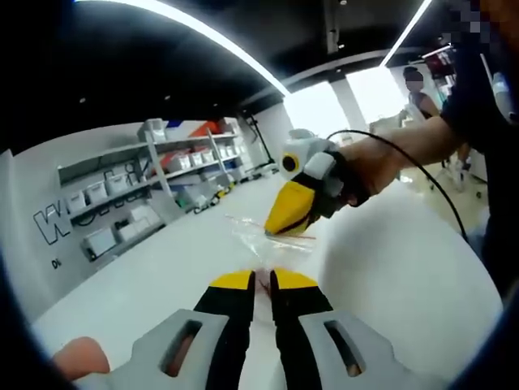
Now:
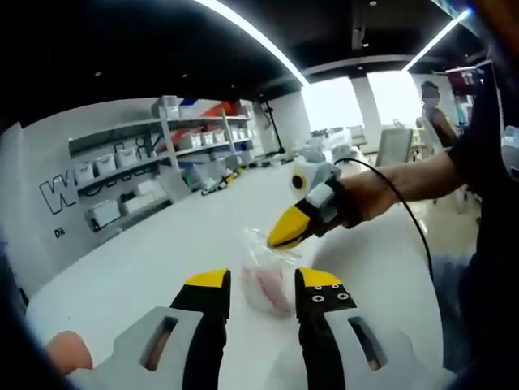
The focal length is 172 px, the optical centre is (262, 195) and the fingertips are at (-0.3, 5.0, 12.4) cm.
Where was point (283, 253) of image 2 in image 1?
[289, 240]
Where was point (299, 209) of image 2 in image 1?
[298, 182]
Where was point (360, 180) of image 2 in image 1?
[359, 149]
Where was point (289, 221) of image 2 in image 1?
[288, 199]
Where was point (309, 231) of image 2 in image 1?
[316, 210]
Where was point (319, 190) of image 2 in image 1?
[318, 159]
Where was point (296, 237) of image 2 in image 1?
[303, 218]
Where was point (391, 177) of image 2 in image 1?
[392, 140]
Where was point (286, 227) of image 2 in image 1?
[287, 208]
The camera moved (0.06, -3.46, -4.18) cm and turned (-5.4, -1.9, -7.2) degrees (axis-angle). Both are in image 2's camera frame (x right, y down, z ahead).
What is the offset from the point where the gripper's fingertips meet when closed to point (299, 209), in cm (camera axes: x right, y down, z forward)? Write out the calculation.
Same point in image 1: (298, 182)
Lens distortion: small
Corrected for the turn = (298, 182) rotated by (5.4, 1.9, 7.2) degrees = (307, 170)
Disparity in y = 170 - 209 = -39 px
Pixels from centre = 170 - 195 = -25 px
Depth = (focal length × move down - pixels from centre × move ahead) / disparity = (172 × (-3.46) - (-25) × (-4.18)) / (-39) = (-595.12 - 104.5) / (-39) = -699.62 / (-39) = 17.9 cm
Right of the camera = (x - centre x) × depth / focal length = (299 - 262) × 17.9 / 172 = 3.9 cm
Down from the camera = (y - centre y) × depth / focal length = (209 - 195) × 17.9 / 172 = 1.5 cm
From the fingertips = (right, down, depth) - fingertips = (3.9, 1.5, 17.9) - (-0.3, 5.0, 12.4) = (4.2, -3.5, 5.5) cm
Between the fingers? no
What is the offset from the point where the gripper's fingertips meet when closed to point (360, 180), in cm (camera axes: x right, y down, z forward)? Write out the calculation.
Same point in image 1: (359, 149)
Lens distortion: too large to triangulate
Depth by eye ≈ 20.1 cm
Right of the camera ≈ 12.9 cm
Down from the camera ≈ -1.9 cm
From the fingertips = (right, down, depth) - fingertips = (12.9, -1.9, 20.1) - (-0.3, 5.0, 12.4) = (13.2, -6.9, 7.7) cm
Between the fingers? no
